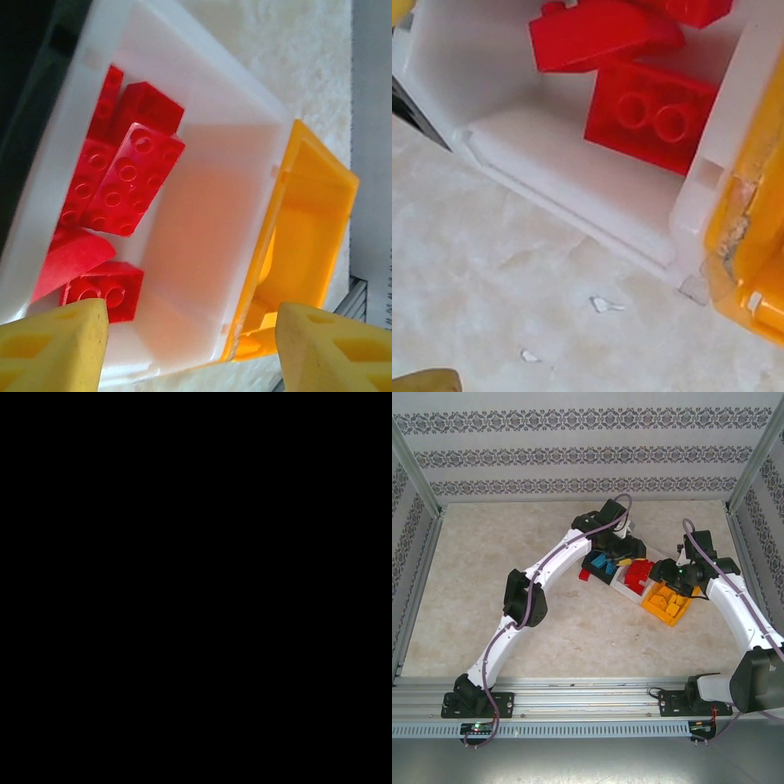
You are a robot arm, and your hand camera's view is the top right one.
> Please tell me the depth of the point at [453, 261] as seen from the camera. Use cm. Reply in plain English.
The distance from the camera to the point at [453, 261] is 32.0 centimeters.
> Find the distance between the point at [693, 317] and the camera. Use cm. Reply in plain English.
The camera depth at the point at [693, 317] is 25.4 centimeters.
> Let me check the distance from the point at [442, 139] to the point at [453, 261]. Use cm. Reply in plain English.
In the real scene, the point at [442, 139] and the point at [453, 261] are separated by 8.9 centimeters, point to point.
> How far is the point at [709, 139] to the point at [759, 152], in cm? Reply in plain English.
A string stretched from the point at [709, 139] to the point at [759, 152] would measure 1.4 centimeters.
